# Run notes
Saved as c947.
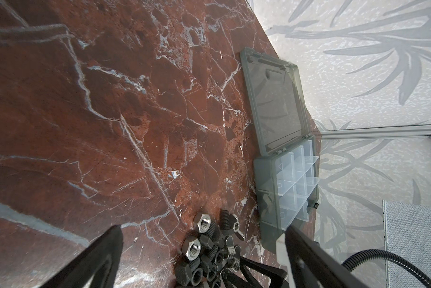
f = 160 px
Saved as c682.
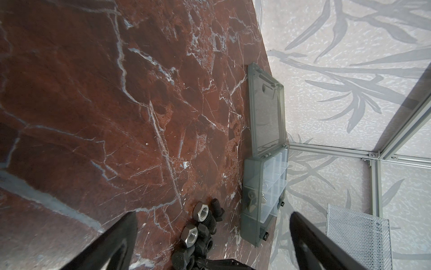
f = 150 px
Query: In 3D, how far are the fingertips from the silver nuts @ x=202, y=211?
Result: ~16.3 cm
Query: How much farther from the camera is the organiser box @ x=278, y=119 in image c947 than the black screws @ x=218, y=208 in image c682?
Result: 16.2 cm
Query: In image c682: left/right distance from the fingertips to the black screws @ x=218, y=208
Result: 0.7 cm to the right
